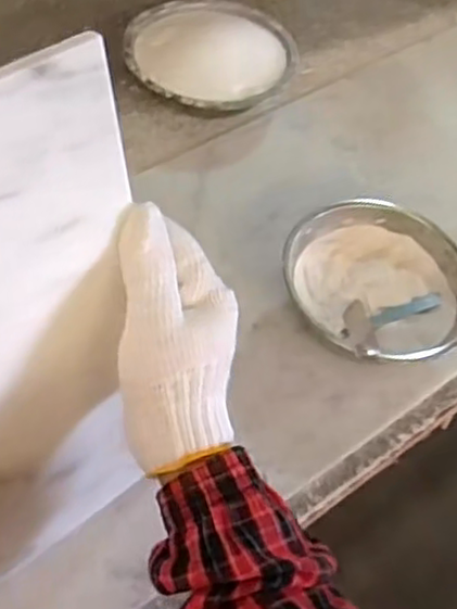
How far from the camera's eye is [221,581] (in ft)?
1.115

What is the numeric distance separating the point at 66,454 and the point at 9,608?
0.340ft

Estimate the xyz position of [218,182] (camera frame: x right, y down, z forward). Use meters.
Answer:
(-0.010, -0.108, 0.670)

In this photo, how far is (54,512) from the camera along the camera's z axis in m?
0.463

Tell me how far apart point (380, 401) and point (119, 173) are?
30.0 cm

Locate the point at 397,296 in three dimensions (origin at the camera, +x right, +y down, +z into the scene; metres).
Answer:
(0.133, -0.006, 0.603)

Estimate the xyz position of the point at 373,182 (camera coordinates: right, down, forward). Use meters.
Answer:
(0.134, -0.113, 0.707)

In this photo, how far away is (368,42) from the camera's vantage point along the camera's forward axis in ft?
2.734

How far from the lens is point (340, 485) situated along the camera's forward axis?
553 millimetres

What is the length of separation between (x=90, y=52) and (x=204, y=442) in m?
0.189

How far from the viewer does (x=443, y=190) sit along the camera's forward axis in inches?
28.02

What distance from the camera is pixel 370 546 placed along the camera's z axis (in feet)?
4.836

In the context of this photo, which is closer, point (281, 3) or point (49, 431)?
point (49, 431)

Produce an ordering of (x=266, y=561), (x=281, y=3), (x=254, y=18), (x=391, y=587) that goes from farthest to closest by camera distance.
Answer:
(x=391, y=587), (x=281, y=3), (x=254, y=18), (x=266, y=561)

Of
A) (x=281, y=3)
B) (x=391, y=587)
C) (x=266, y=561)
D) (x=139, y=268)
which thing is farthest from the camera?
(x=391, y=587)

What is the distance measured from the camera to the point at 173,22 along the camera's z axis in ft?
2.420

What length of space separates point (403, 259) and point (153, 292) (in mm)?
298

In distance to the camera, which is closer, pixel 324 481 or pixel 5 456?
pixel 5 456

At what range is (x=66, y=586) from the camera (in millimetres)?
473

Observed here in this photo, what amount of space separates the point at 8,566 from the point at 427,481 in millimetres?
1075

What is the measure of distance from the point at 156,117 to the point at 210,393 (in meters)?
0.410

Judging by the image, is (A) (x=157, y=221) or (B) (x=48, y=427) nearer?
(A) (x=157, y=221)

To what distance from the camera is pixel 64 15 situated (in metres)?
0.773
